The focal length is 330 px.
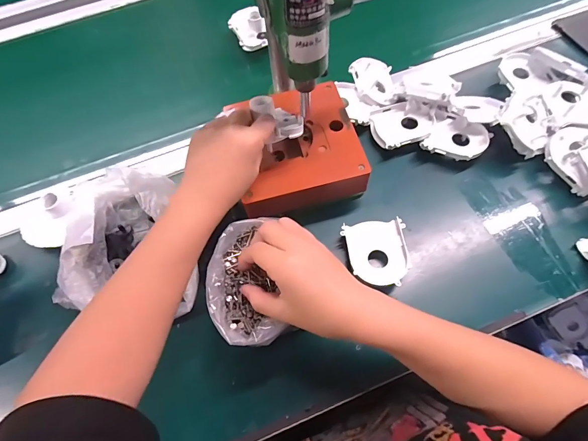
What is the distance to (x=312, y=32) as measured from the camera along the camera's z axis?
0.271m

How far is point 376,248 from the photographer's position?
1.283 feet

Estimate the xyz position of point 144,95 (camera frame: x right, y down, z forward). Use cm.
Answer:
(-74.9, -62.8, 167.4)

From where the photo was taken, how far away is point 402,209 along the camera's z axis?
430mm

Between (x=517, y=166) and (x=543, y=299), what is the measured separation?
179 mm

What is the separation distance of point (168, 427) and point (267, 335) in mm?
152

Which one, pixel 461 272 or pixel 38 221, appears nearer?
pixel 461 272

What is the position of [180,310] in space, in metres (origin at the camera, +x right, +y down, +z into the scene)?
(-0.127, 0.100, 0.372)

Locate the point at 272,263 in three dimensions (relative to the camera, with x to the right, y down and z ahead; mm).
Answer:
(-18, 35, 271)

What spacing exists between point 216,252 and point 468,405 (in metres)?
0.251

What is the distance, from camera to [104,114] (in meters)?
1.733

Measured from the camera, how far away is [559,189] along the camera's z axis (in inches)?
17.54

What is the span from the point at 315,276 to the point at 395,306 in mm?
75

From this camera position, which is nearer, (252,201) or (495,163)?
(252,201)

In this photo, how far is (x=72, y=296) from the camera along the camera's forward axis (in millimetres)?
370

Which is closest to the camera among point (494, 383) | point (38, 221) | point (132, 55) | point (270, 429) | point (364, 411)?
point (494, 383)

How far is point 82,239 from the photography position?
1.290ft

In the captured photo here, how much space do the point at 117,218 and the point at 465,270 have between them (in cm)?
44.3

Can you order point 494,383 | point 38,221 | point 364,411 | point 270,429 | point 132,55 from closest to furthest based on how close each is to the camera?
point 494,383, point 270,429, point 364,411, point 38,221, point 132,55

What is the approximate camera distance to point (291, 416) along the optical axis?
0.337 m

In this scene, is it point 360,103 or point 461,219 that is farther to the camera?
point 360,103

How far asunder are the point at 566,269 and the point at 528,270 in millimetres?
46

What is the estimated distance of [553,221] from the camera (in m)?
0.424
